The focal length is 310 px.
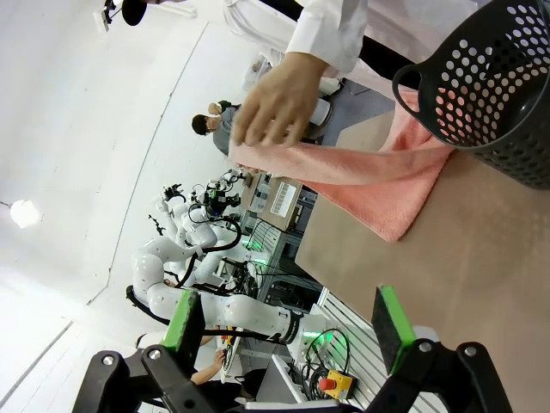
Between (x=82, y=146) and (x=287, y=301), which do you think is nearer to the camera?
(x=287, y=301)

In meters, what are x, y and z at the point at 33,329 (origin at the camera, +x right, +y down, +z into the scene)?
(-2.764, 1.336, 2.582)

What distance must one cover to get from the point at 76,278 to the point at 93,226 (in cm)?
81.3

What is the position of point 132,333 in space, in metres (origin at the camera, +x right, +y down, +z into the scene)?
(-1.934, 1.635, 3.659)

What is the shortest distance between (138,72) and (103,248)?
7.975 feet

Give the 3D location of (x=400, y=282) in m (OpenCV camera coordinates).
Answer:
(0.268, 0.153, 0.624)

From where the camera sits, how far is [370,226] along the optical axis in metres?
0.721

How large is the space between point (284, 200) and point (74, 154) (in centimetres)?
310.2

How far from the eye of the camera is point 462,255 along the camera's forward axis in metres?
0.483

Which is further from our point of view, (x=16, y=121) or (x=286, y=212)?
(x=16, y=121)

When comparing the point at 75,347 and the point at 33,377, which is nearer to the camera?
the point at 33,377

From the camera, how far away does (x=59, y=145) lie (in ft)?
11.254

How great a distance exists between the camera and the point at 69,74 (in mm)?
3311

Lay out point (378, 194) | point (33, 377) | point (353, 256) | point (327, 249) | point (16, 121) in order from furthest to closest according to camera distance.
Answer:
point (16, 121) > point (33, 377) > point (327, 249) > point (353, 256) > point (378, 194)

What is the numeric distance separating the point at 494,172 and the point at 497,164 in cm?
19.2

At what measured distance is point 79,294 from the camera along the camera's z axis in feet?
12.206

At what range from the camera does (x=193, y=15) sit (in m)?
3.702

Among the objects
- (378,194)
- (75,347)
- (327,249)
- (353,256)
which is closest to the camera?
(378,194)

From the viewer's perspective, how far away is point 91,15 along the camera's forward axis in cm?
325.8

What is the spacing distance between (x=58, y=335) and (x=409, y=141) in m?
3.860

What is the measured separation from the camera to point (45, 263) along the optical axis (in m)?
3.532

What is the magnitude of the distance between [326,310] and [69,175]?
12.832 feet

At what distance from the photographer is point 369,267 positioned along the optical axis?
2.479 ft
